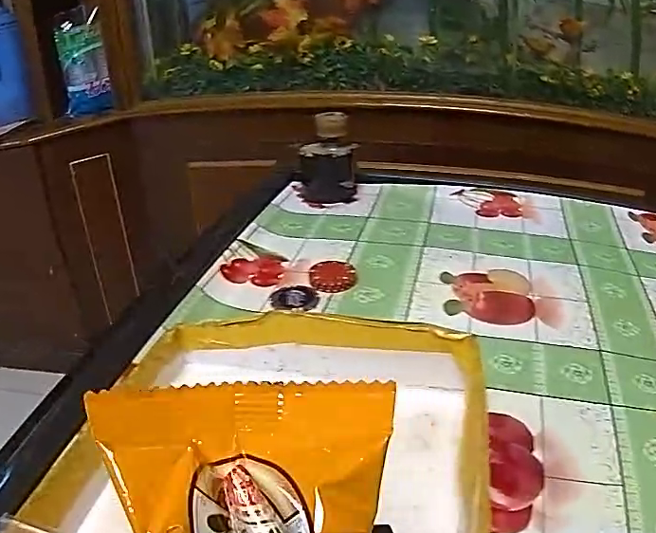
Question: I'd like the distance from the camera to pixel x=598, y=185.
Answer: 1.228 m

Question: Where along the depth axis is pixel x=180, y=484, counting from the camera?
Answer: 0.097 m

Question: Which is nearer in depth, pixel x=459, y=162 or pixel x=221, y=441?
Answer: pixel x=221, y=441

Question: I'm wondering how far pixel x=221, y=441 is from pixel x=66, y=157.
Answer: 1.405 m

